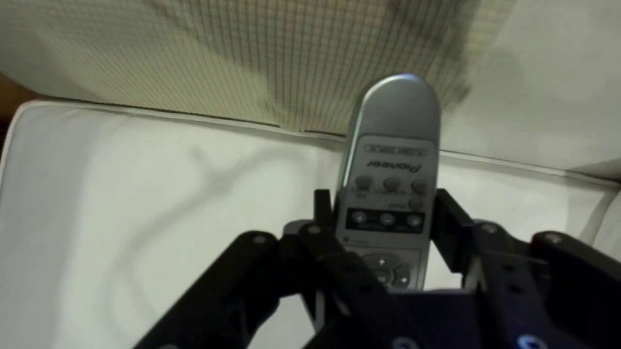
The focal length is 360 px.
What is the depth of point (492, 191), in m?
0.418
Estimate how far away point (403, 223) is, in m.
0.151
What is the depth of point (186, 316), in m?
0.085
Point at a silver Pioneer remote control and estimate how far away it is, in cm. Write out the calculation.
Position in the image: (389, 168)
Edges: (340, 174), (435, 185)
Size in the image = sqrt((435 - 340)^2 + (185 - 174)^2) = 96 px
Physical size: about 4.1 cm
Distance from the camera = focal length * physical size / size in the image = 360 * 4.1 / 96 = 15.4 cm
